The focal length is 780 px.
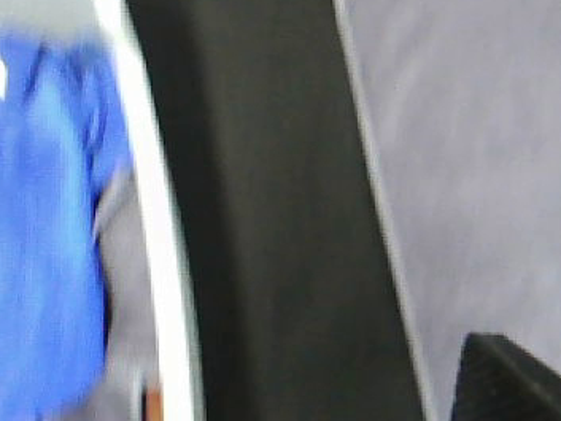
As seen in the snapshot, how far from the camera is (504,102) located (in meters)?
0.505

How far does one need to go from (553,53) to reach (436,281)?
167 millimetres

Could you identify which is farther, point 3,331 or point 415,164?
point 415,164

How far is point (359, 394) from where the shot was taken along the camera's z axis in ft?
1.526

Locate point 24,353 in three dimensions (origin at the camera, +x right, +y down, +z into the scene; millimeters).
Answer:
(-124, 70, 377)

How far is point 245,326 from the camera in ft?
1.562

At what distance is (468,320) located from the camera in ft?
1.554

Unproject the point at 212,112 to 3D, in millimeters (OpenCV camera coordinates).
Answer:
(-45, -65, 509)

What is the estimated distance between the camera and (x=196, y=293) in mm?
481

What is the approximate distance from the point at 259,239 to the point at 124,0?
0.191 m

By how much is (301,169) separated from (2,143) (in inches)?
7.20

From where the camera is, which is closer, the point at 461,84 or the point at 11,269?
the point at 11,269

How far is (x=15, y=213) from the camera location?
0.411 metres

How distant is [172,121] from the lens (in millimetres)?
507

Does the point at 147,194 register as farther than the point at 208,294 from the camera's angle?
No

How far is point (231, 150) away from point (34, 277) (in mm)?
159

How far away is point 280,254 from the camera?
48.6 cm

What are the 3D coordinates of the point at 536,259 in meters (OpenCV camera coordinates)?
(0.151, 0.029, 0.481)

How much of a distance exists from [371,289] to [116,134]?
178 millimetres

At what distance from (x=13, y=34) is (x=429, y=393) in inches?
12.49

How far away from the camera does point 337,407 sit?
46.4 centimetres
